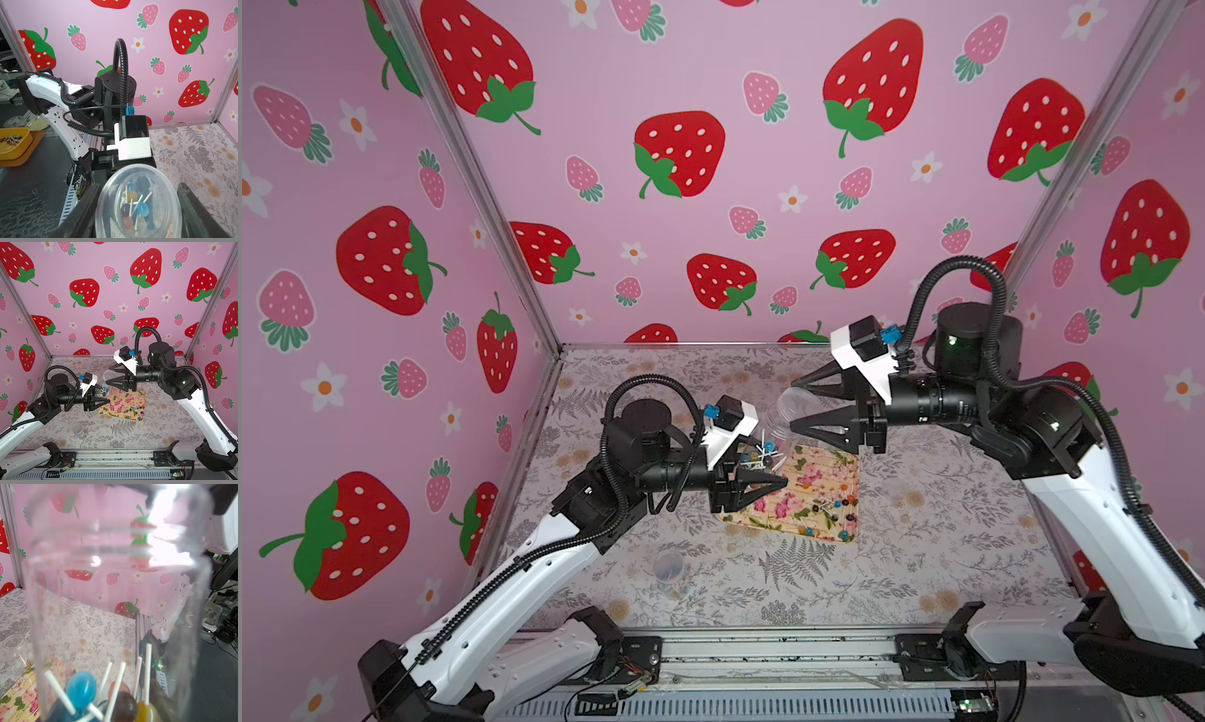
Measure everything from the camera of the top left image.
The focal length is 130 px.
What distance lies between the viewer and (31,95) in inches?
15.96

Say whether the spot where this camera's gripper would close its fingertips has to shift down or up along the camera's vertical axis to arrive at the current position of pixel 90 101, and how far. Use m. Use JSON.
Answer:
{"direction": "up", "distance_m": 0.083}

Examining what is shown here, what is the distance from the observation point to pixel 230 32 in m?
0.542

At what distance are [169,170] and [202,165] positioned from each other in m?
0.167

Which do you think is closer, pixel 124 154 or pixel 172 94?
pixel 124 154

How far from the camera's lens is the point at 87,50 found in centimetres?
62.0

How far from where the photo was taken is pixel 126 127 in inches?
5.99

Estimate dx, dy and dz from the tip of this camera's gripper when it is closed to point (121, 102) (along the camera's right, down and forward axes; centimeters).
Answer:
(-1.0, -7.0, 8.4)

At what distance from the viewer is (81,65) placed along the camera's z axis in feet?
2.173

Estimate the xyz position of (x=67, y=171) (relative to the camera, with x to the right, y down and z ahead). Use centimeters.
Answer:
(-23.2, 22.7, 66.4)

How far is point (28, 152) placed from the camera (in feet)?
2.490

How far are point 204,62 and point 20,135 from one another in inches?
41.85

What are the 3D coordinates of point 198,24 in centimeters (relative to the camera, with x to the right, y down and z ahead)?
(34.9, -38.5, 53.3)

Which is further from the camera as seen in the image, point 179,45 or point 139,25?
point 179,45

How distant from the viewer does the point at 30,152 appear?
29.94 inches

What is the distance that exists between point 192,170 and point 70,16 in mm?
801

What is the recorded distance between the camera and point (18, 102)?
121.2cm

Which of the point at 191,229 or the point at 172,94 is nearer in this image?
the point at 191,229

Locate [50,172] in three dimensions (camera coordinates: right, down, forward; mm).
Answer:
(-310, 229, 673)

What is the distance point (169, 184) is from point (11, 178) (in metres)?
0.808

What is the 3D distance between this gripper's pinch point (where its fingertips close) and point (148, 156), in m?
0.055

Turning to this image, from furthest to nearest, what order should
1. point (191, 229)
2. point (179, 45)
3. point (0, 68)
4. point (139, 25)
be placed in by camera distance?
point (0, 68)
point (179, 45)
point (139, 25)
point (191, 229)

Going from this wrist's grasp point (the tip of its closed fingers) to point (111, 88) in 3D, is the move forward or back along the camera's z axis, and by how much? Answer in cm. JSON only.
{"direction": "forward", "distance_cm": 12.4}

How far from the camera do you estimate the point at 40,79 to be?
37.4cm

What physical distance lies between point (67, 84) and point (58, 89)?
0.033 m

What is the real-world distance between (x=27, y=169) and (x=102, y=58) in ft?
1.978

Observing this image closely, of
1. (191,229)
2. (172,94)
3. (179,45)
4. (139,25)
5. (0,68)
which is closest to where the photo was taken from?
(191,229)
